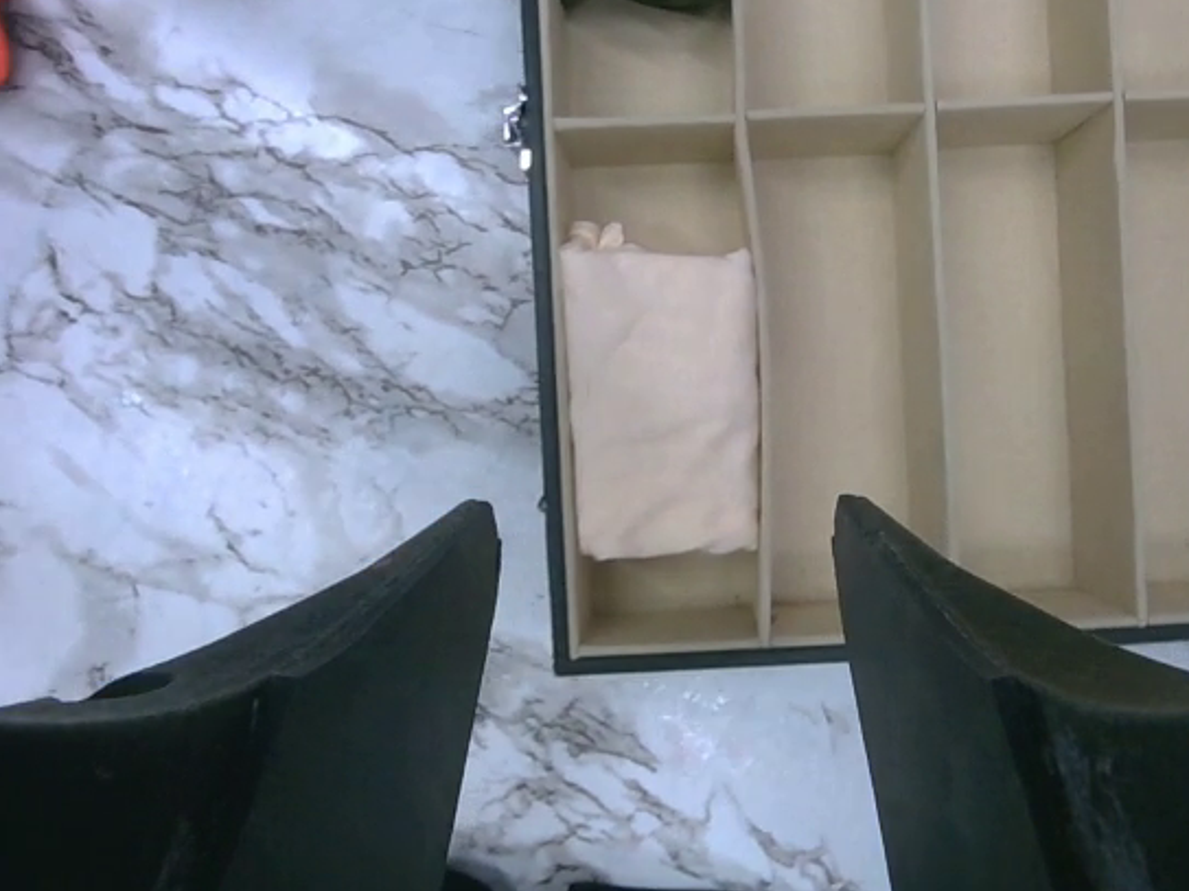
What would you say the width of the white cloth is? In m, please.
0.056
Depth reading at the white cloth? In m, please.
0.259
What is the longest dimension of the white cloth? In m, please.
0.090
